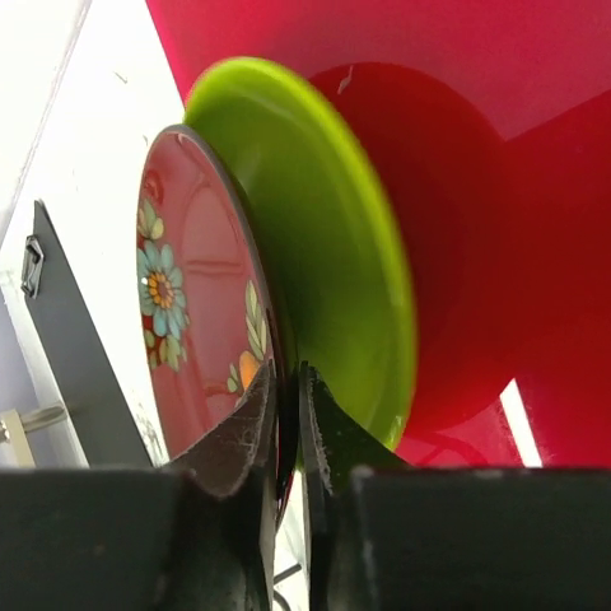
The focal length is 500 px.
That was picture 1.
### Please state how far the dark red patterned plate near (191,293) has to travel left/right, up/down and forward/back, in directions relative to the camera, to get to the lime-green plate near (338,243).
right 5.9 cm, up 1.4 cm, back 6.1 cm

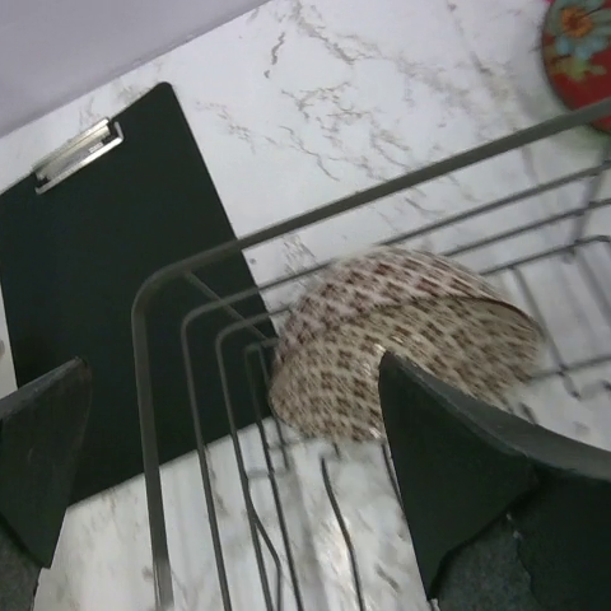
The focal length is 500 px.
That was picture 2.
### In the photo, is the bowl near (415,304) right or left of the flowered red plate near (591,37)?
left

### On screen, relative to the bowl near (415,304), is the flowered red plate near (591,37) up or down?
up

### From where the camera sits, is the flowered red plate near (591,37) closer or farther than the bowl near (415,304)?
farther

